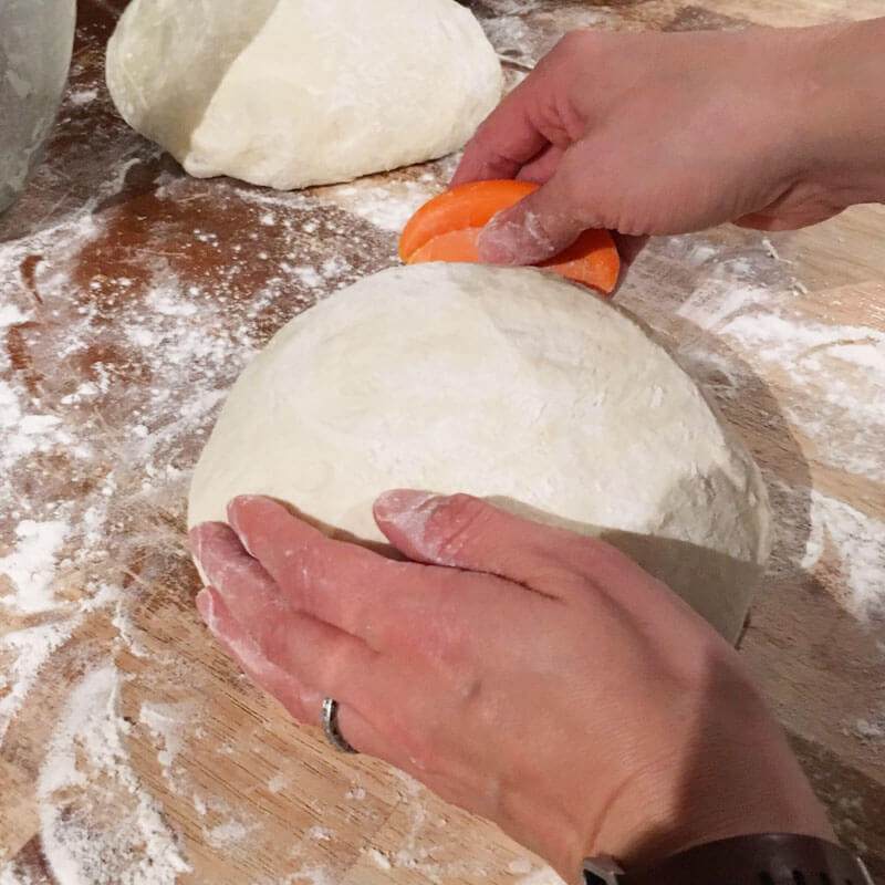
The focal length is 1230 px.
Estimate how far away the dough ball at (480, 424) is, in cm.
46.7
